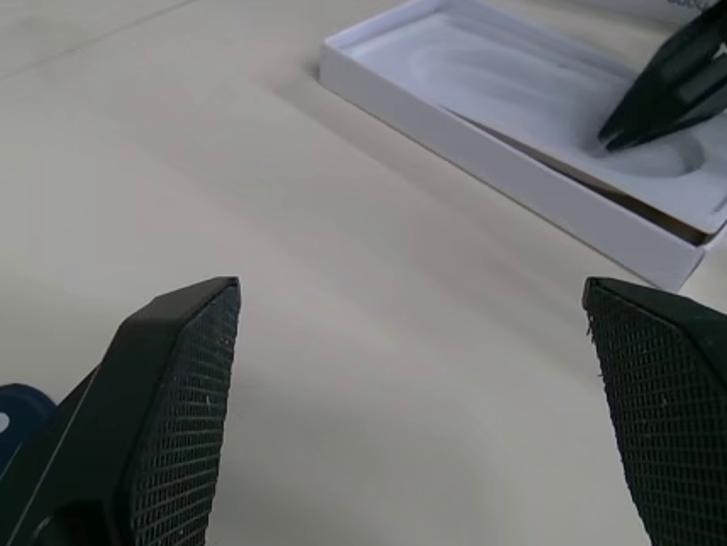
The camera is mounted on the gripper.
Query: Range to point <160, 356>? Answer in a sentence.
Result: I'd say 7.2 cm.
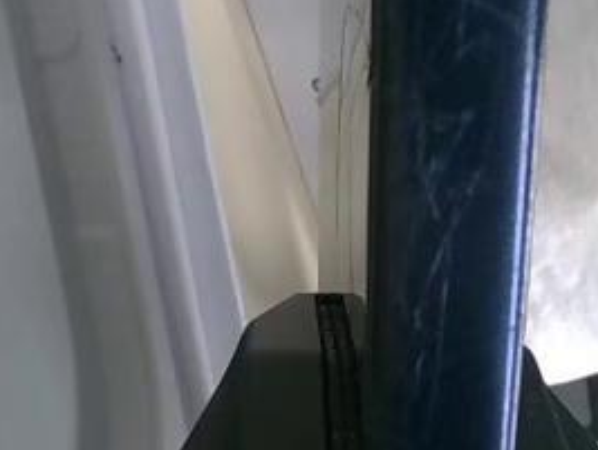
Query: Range to point <290, 155>? Answer in a sentence.
Result: I'd say 25.0 cm.
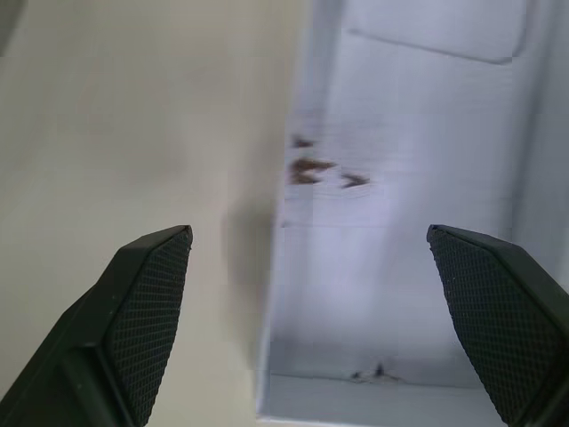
Query: Range to point <501, 334>? Answer in a sentence.
Result: I'd say 6.9 cm.
